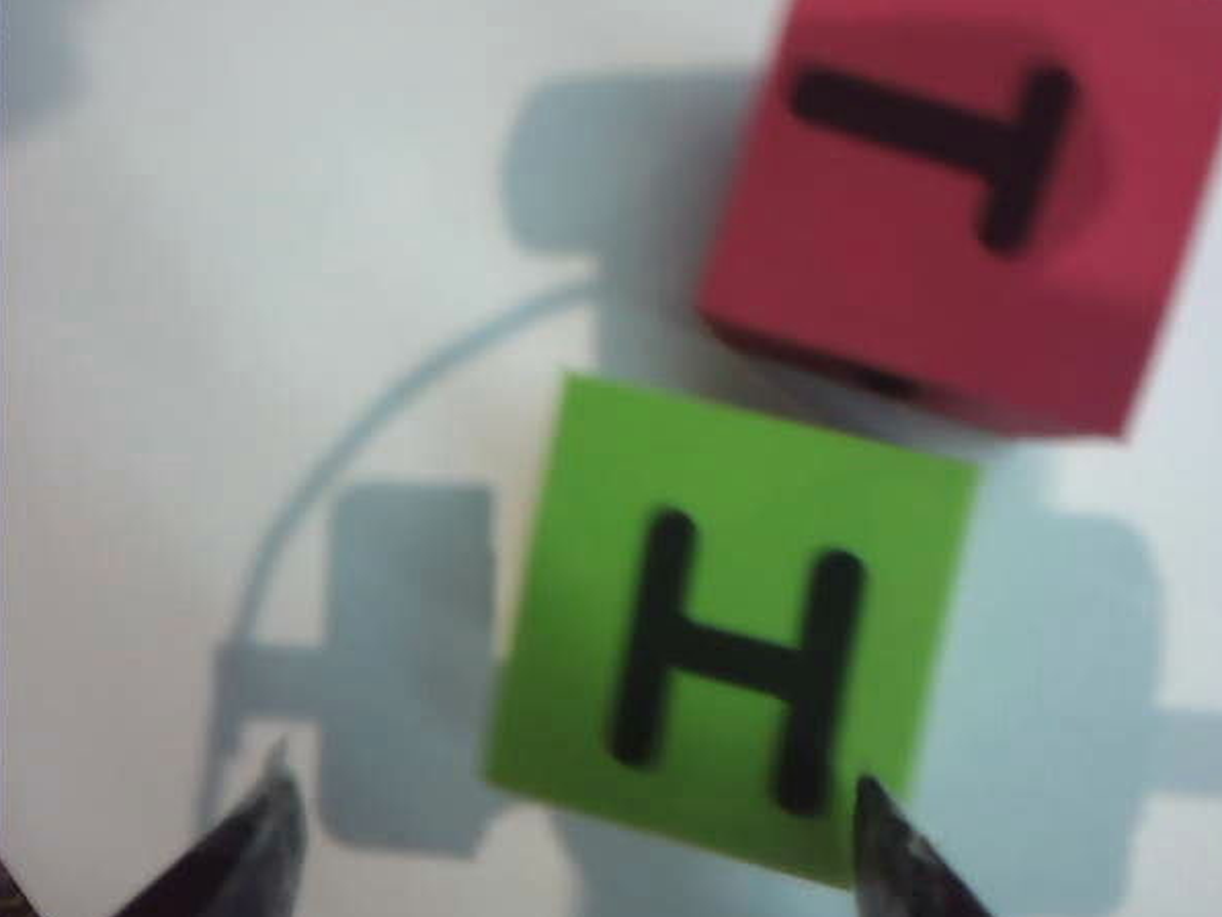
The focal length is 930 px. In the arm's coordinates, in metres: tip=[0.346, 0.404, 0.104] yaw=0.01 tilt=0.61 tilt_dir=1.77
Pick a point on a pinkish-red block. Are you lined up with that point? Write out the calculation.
Pinkish-red block: at (979, 179)
Where the gripper would land, going straight down: (612, 743)
Error right in the image: about 0.043 m
Error up in the image: about 0.067 m
Image right, in the arm's axes = (cos(yaw), sin(yaw)) = (cos(0.01), sin(0.01)) = (1.000, 0.010)
Image up, in the arm's axes = (-sin(yaw), cos(yaw)) = (-0.010, 1.000)
Move = error right * image right + error up * image up = 0.043 * (1.000, 0.010) + 0.067 * (-0.010, 1.000) = (0.042, 0.067) m
New position = tip + move = (0.346, 0.404) + (0.042, 0.067) = (0.388, 0.471) m
Length of the move = sqrt(0.042^2 + 0.067^2) = 0.079 m
Lined up (within 0.02 m)? 0.079 >= 0.02, so no
